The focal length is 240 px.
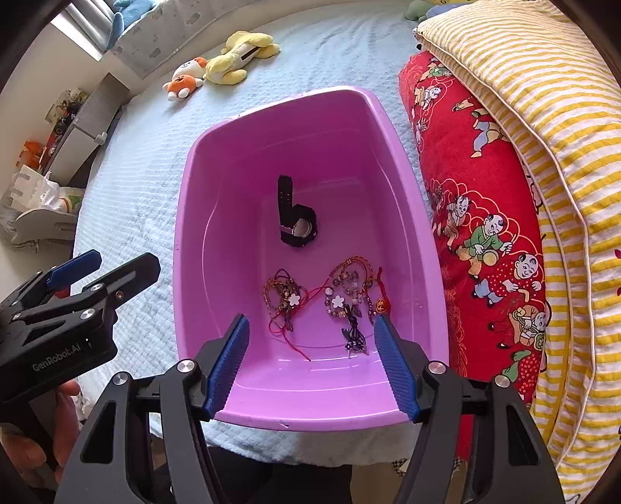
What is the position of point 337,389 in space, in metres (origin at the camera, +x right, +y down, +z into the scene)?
(0.027, 0.134, 0.230)

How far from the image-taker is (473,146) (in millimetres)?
178

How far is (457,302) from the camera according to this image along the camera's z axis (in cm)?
20.3

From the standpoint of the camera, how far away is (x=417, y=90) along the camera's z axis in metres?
0.250

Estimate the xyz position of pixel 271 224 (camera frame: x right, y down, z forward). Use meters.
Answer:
(-0.073, -0.072, 0.419)

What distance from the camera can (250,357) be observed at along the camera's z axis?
1.053 ft

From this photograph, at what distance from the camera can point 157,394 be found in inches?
2.58

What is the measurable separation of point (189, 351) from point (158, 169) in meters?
0.590

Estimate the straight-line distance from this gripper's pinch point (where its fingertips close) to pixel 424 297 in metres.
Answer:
0.104

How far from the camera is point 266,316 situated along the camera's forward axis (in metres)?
0.388

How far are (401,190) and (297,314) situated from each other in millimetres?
255

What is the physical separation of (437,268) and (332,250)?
0.225m

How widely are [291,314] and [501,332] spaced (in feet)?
0.990

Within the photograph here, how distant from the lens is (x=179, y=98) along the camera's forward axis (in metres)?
0.595

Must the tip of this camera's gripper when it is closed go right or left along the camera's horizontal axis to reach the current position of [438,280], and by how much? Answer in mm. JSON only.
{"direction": "right", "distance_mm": 99}

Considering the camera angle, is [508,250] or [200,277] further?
[200,277]

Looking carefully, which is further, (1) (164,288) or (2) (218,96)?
(2) (218,96)

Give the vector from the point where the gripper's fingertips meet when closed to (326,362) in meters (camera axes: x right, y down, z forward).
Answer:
(0.021, 0.117, 0.223)

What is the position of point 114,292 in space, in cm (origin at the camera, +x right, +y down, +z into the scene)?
(-9.4, 1.3, 8.4)

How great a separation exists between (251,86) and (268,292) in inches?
22.83

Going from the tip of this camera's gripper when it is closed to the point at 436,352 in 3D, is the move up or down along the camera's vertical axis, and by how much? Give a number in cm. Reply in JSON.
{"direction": "down", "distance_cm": 3.1}

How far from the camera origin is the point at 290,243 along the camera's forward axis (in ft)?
1.251

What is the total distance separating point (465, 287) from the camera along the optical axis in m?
0.191

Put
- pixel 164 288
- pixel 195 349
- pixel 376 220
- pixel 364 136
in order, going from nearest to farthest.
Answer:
pixel 195 349 → pixel 364 136 → pixel 376 220 → pixel 164 288

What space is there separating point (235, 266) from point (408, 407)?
306mm

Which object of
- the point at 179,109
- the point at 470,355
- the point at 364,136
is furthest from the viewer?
the point at 179,109

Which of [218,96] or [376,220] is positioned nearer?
[376,220]
